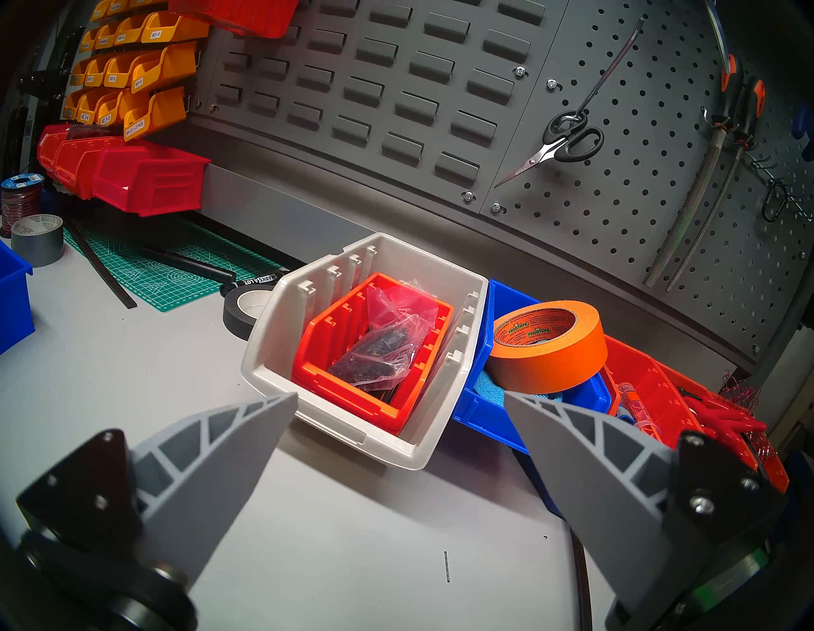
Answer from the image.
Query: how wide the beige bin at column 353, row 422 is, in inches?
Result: I'd say 5.9 in.
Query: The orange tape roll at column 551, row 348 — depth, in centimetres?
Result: 23.7 cm or so.
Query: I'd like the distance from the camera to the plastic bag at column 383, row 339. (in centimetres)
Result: The depth is 30.5 cm.
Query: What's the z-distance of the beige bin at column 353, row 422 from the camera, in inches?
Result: Maybe 8.3 in.
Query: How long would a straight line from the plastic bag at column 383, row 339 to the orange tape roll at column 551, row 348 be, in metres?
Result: Roughly 0.151 m in a straight line.
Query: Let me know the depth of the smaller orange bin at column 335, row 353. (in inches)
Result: 11.2 in, roughly.
